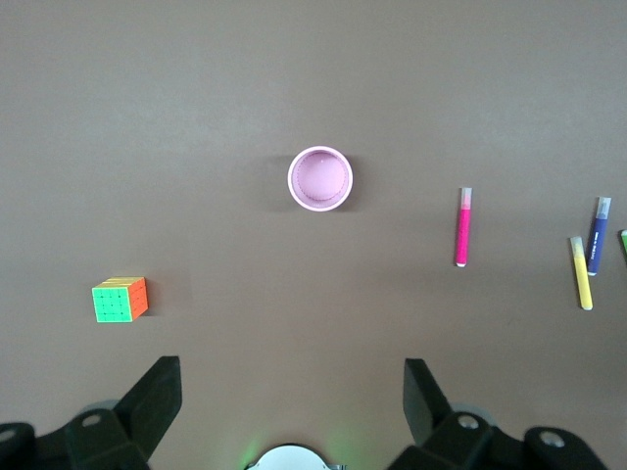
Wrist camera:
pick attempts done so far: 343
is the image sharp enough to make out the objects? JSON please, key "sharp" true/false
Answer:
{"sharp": true}
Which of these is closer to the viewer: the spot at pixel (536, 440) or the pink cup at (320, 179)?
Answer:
The spot at pixel (536, 440).
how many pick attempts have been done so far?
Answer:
343 pick attempts
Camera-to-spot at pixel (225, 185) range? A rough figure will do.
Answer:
25 inches.
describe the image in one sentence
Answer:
A top-down view of a plain grey-brown surface with a round pink container, a puzzle cube and several markers, with black gripper fingers along the bottom edge.
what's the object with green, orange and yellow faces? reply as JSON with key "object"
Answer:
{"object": "puzzle cube"}
